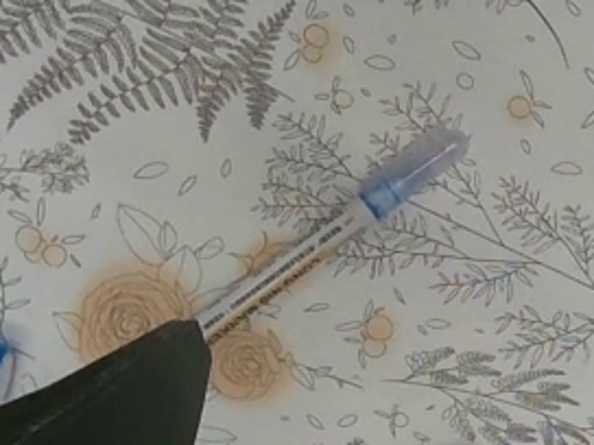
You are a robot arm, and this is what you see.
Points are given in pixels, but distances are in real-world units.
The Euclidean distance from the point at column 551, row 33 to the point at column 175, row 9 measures 0.14 m.
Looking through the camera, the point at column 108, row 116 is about 0.32 m away.
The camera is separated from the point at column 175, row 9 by 0.31 m.
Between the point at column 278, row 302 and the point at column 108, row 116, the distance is 0.09 m.
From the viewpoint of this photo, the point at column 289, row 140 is 0.32 m away.
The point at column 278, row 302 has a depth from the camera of 0.32 m.
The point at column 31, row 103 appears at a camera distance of 0.32 m.
